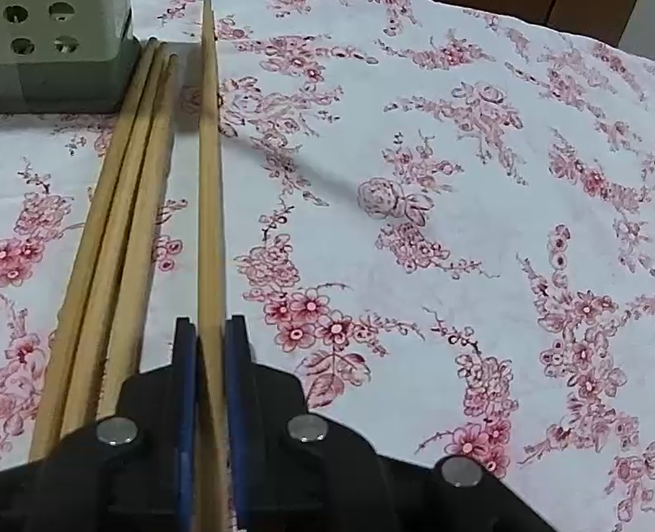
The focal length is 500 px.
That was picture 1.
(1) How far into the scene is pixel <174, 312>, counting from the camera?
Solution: 0.138 m.
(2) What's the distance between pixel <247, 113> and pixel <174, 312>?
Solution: 0.095 m.
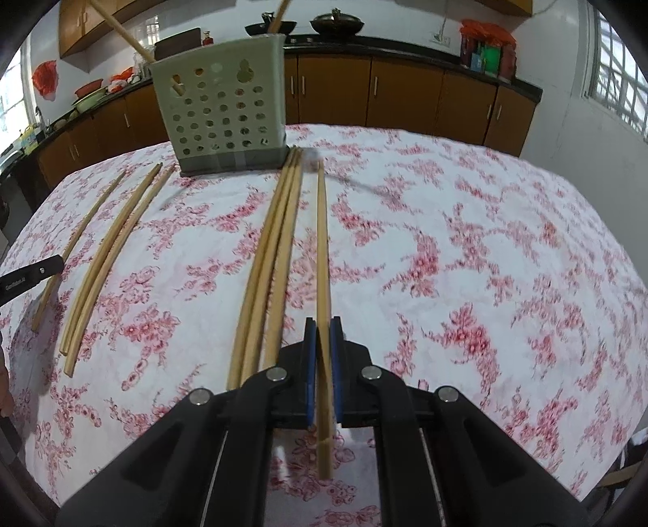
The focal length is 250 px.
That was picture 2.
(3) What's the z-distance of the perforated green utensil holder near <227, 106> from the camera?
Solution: 0.193 m.
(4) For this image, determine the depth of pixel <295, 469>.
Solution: 0.087 m.
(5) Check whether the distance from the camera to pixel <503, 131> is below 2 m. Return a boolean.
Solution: True
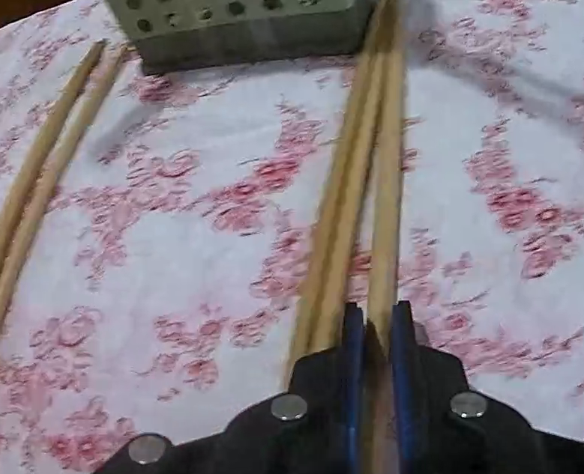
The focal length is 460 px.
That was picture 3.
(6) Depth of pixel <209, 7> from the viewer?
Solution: 0.201 m.
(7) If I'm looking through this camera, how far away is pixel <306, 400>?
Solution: 0.083 m.
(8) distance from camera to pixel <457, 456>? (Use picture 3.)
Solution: 0.068 m.
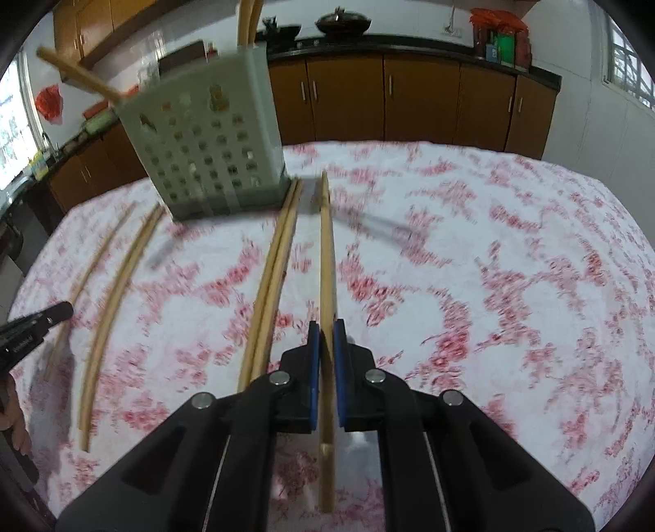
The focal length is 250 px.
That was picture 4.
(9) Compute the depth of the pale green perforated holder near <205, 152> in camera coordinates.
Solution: 0.176 m.
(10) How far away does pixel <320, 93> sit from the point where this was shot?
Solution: 1.068 m.
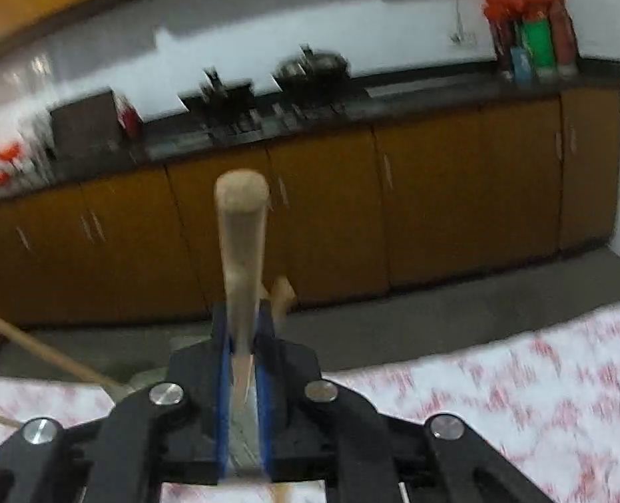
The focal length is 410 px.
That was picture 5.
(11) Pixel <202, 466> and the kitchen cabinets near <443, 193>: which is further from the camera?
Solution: The kitchen cabinets near <443, 193>.
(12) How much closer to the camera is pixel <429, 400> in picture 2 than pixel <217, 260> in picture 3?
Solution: 0.096 m.
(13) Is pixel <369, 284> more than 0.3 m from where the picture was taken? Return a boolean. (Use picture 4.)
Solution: False
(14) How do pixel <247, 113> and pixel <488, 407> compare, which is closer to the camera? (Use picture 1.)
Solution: Pixel <488, 407>.
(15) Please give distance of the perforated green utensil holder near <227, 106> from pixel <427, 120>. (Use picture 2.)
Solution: 1.422 m.
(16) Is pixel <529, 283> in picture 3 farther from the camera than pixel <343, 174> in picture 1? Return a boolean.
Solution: False
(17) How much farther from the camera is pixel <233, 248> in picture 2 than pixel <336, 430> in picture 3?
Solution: 0.098 m.
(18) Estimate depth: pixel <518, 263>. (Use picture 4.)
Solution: 0.159 m.
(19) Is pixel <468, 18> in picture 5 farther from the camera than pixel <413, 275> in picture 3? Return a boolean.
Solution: True
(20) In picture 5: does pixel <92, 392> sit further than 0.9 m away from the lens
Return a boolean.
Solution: False
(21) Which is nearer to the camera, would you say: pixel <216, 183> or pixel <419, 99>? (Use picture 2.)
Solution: Pixel <216, 183>.
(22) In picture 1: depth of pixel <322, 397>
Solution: 0.134 m.
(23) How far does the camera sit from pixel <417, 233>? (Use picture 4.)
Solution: 0.190 m.
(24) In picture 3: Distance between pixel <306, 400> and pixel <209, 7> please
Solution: 0.189 m.
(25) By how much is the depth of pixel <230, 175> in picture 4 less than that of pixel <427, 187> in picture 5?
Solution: 1.288 m.
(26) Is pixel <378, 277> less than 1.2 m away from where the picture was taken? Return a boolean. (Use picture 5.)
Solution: False
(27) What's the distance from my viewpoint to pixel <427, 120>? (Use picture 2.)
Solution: 1.201 m.
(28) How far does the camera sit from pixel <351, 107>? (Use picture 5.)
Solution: 1.526 m.
